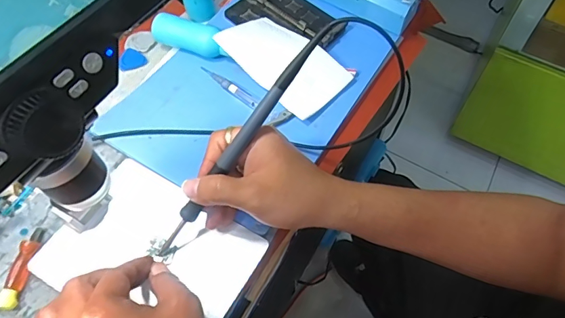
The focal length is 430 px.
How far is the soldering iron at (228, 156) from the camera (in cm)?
35.2
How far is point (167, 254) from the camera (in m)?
0.369
